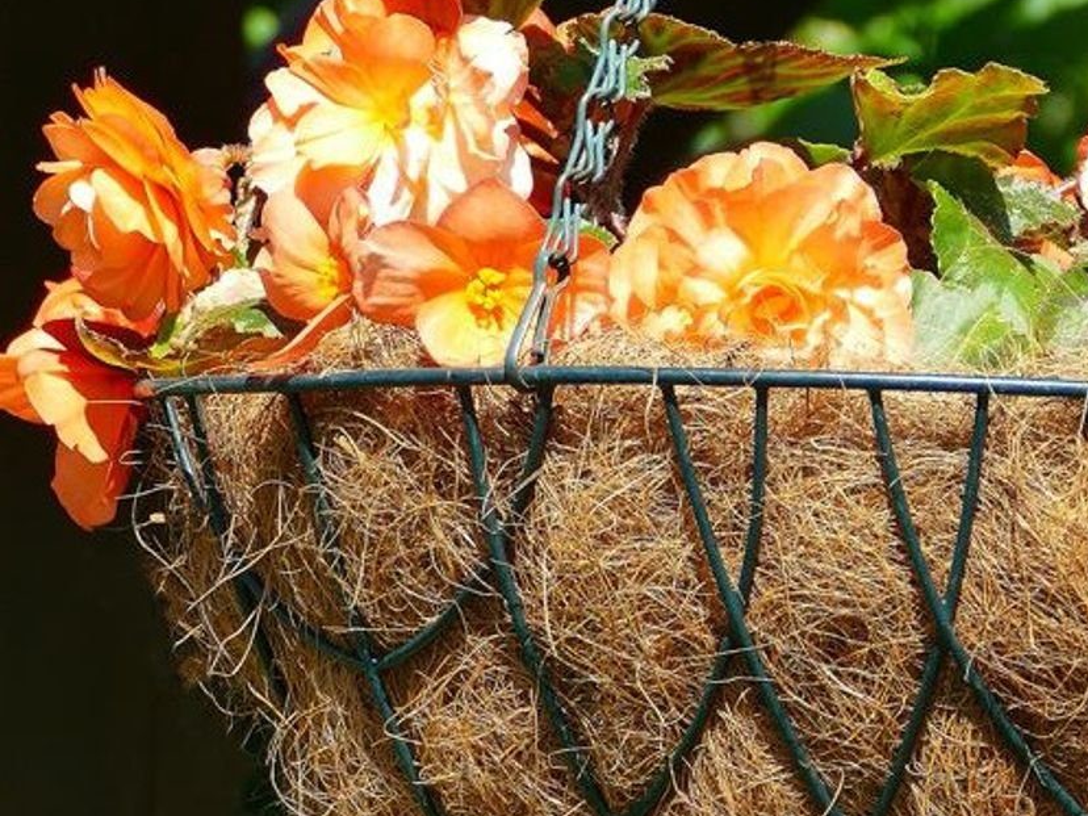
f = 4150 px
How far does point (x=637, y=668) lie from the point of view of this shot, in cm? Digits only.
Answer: 96.4
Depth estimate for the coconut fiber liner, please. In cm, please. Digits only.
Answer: 95.7
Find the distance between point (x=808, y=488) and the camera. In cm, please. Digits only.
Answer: 94.4
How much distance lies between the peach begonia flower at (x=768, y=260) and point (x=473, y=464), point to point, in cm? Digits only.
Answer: 8.4
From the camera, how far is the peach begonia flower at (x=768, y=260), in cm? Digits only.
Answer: 97.9
